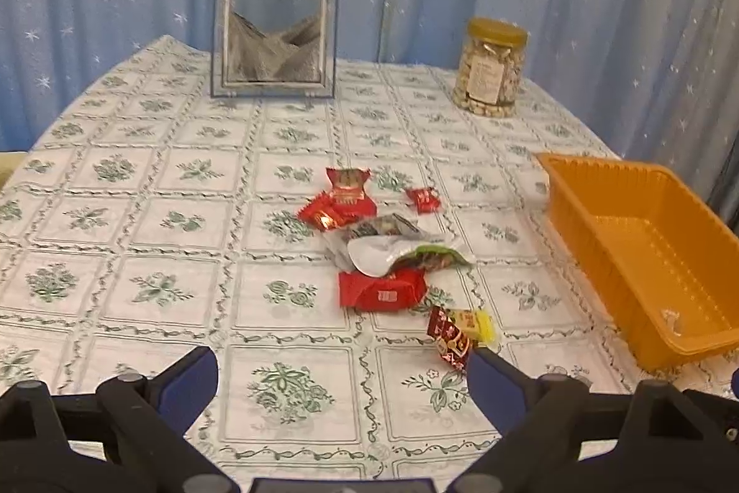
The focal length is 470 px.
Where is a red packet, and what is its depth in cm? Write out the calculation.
Position in the image: (380, 291)
Endpoints: (339, 293), (426, 289)
Size in the image = sqrt((426 - 339)^2 + (293 - 289)^2) = 87 px
Physical size: about 6.4 cm
Depth = focal length * physical size / size in the image = 470 * 6.4 / 87 = 34.6 cm
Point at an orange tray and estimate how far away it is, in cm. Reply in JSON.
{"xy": [660, 271], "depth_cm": 41.5}
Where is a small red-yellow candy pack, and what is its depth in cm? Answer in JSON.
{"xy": [458, 333], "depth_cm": 30.1}
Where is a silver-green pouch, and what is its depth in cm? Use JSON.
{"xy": [399, 252], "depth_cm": 33.6}
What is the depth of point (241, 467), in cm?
23.7
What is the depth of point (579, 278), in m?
0.394
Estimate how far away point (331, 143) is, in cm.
53.8
